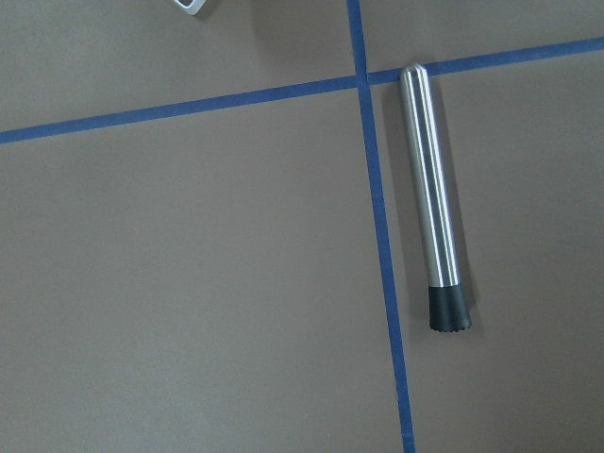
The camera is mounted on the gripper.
Operator: Would you say the point at column 588, row 150 sits under 7.5 in away from the camera? Reply YES or NO.
Robot: NO
Operator: How far does the steel muddler seen at column 433, row 198 lie from the point of view of this shot?
Robot: roughly 13.7 in
Operator: What's the range from the camera to the point at column 168, row 346?
Robot: roughly 15.1 in
Operator: What distance separates the point at column 205, row 111 from the camera?
Robot: roughly 14.3 in
Operator: What distance is the point at column 15, row 106 from the camera at?
Robot: roughly 14.7 in
Operator: How far into the scene is the point at column 127, row 25, counting from the camera?
Robot: roughly 14.2 in
Operator: Estimate the distance between the camera and the point at column 260, row 76.
Robot: roughly 14.1 in
Operator: Estimate depth: the point at column 325, row 223.
Robot: roughly 14.4 in
